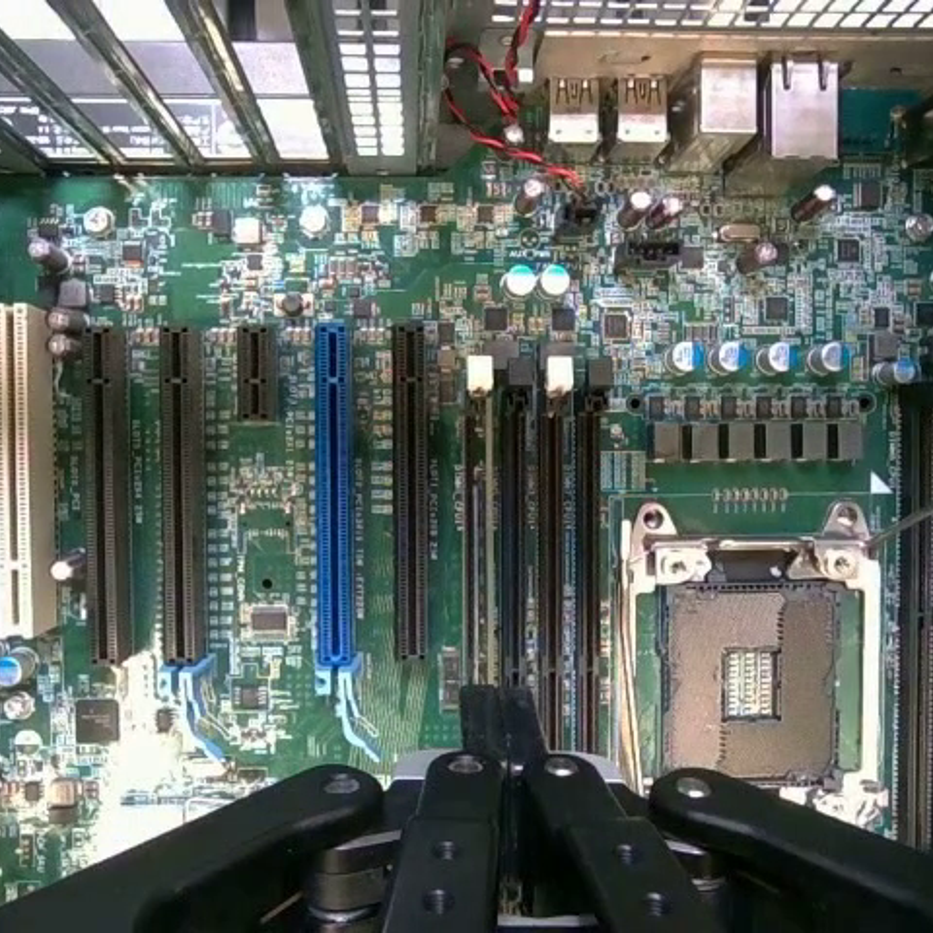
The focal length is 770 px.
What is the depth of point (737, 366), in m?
0.21
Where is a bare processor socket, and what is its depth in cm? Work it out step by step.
Location: (751, 661)
Opposite edges: (666, 682), (833, 684)
Size in pixels = √((833 − 666)² + (684 − 682)²) = 167 px
Real size ≈ 4.9 cm
Distance = focal length × real size ÷ size in pixels = 770 × 4.9 ÷ 167 = 22.6 cm
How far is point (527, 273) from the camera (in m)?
0.20
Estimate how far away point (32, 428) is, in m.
0.20
